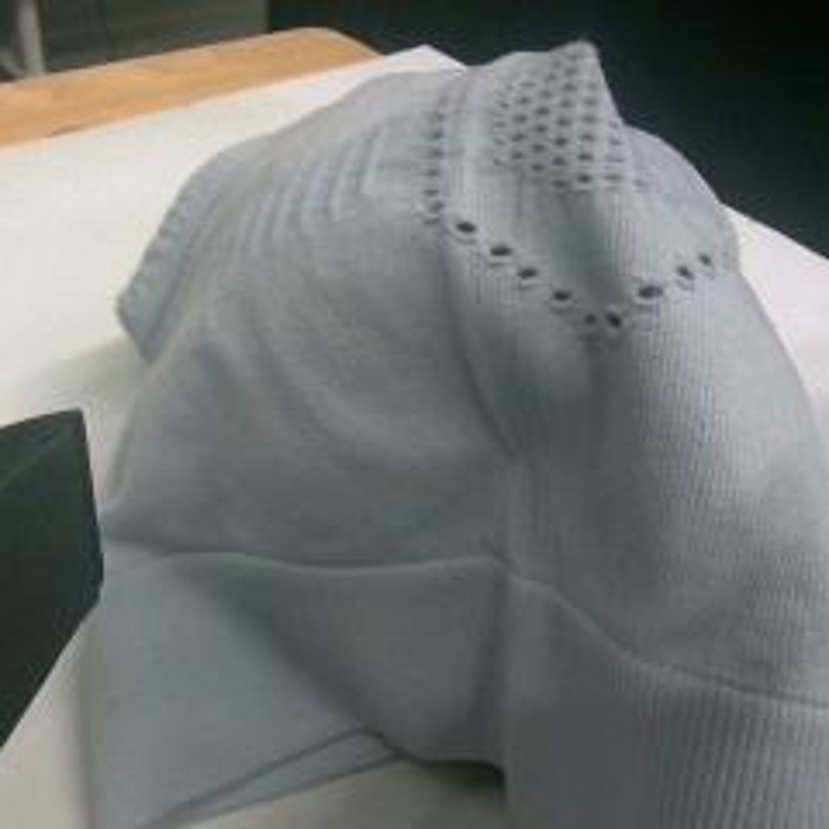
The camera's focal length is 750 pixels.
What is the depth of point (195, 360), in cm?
14.8
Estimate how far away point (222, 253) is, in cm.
14.9
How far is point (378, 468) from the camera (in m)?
0.141
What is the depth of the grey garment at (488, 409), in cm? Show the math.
Real size: about 14.2 cm
Edges: (488, 67), (488, 761)
Size in pixels = 761 - 67 = 694 px
Depth = focal length * real size / size in pixels = 750 * 14.2 / 694 = 15.3 cm
